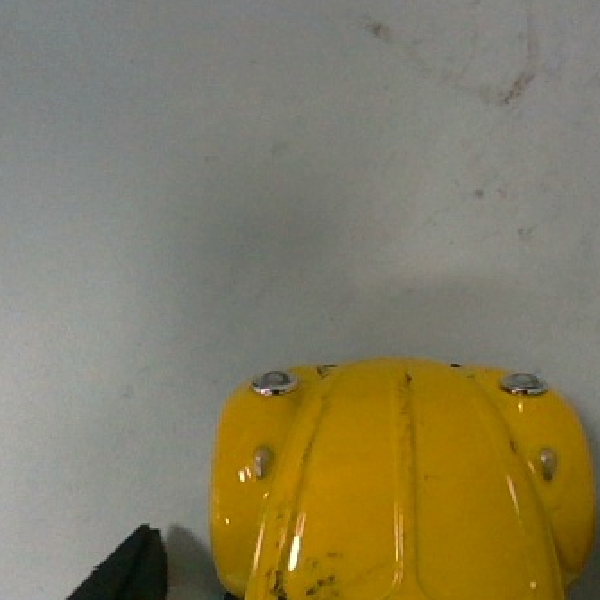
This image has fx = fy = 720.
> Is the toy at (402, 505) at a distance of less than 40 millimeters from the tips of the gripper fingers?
Yes
